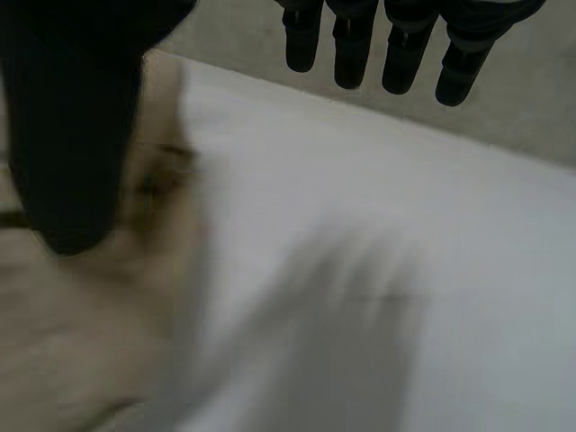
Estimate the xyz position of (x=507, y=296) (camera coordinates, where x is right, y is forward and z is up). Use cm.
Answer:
(16.3, 25.8, -6.1)

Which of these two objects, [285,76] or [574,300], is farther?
[285,76]

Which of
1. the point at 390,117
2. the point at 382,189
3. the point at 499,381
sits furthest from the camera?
the point at 390,117

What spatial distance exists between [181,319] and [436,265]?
194 mm

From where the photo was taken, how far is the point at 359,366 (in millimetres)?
199

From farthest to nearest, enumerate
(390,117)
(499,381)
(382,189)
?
(390,117) > (382,189) > (499,381)

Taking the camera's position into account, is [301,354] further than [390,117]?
No

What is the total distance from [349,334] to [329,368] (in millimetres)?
26

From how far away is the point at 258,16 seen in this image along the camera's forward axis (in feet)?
2.445

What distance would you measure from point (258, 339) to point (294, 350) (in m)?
0.022

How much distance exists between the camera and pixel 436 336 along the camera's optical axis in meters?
0.219

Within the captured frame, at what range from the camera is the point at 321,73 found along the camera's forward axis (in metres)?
0.728

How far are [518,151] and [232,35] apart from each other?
62.7 centimetres

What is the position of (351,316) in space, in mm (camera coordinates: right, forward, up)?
(42, 225, -66)

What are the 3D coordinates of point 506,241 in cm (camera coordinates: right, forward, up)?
(20.5, 32.5, -2.6)

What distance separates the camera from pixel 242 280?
0.791 ft

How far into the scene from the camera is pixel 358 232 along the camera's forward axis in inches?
11.86

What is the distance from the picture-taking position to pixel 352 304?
233mm

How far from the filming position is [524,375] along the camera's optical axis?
0.206 meters

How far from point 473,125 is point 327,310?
0.552 metres

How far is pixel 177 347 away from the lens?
7.79 inches

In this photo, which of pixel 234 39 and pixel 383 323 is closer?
pixel 383 323

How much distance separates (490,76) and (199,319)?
0.618 meters
